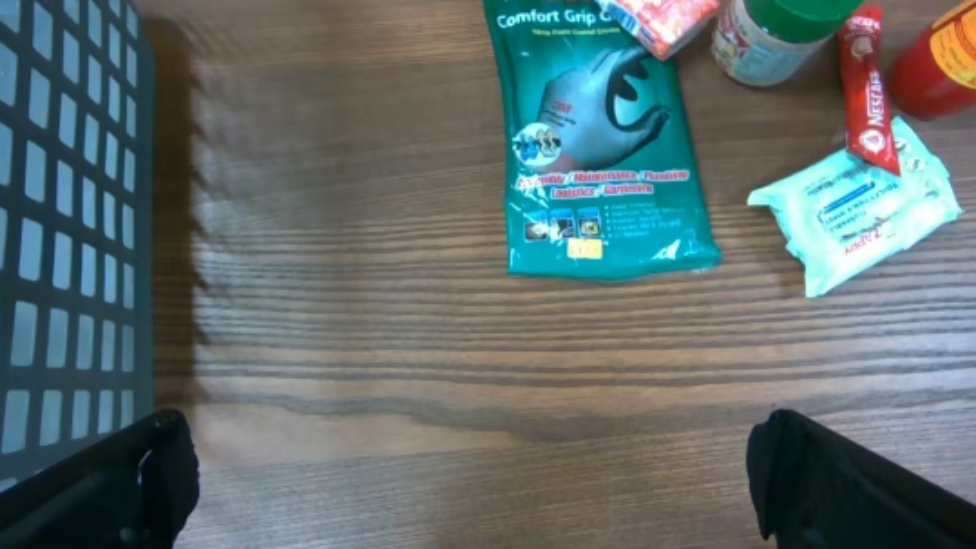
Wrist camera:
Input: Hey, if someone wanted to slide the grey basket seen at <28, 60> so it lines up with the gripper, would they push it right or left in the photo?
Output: right
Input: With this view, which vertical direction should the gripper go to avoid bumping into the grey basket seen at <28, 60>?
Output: down
